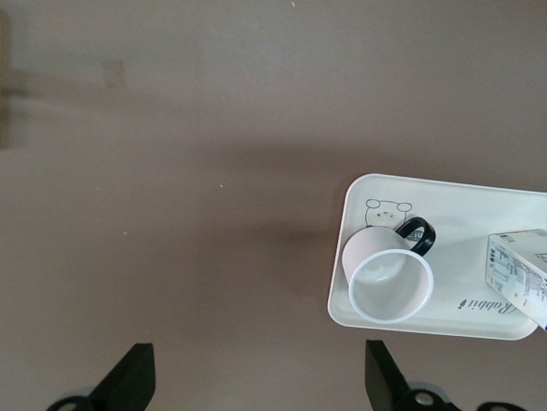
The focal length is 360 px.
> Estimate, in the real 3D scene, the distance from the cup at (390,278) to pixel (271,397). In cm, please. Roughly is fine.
~27 centimetres
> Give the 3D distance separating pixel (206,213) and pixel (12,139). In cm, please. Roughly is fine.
The distance is about 25 centimetres.
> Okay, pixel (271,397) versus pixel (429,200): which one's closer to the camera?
The closer one is pixel (429,200).
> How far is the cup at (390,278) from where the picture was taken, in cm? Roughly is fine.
I'd say 48 centimetres.
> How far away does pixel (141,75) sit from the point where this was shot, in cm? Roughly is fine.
Maybe 42 centimetres.
